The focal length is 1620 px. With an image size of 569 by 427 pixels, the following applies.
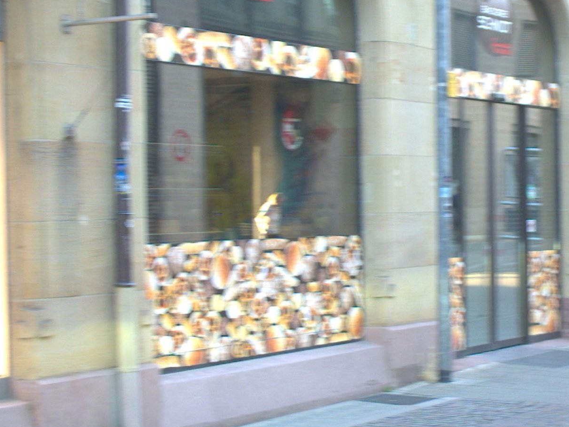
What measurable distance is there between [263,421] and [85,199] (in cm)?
229

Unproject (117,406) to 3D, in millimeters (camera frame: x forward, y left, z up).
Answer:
(9370, 965, -1107)

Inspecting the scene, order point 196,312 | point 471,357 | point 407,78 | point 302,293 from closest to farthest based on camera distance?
point 196,312
point 302,293
point 407,78
point 471,357

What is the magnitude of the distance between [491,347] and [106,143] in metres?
6.02

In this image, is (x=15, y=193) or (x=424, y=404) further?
(x=424, y=404)

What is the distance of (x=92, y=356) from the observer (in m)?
9.26

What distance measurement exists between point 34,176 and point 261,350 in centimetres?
269

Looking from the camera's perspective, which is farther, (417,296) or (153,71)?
(417,296)

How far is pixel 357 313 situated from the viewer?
40.2 feet

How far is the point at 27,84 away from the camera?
9031 mm

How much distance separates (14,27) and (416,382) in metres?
4.91

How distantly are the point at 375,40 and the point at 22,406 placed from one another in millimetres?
4752

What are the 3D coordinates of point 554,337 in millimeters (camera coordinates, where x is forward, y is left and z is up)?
(15554, -2598, -1182)

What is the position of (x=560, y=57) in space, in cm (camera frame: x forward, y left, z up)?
(1612, -276, 154)

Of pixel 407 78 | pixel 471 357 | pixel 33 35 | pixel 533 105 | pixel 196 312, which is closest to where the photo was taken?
pixel 33 35

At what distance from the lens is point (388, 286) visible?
1250 cm

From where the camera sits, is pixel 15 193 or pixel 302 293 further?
pixel 302 293

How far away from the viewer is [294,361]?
11.5m

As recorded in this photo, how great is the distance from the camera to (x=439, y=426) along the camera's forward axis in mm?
10711

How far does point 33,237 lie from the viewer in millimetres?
9055

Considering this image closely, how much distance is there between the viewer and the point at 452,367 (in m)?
13.0

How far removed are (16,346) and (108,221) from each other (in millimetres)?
882

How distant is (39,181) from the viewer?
353 inches
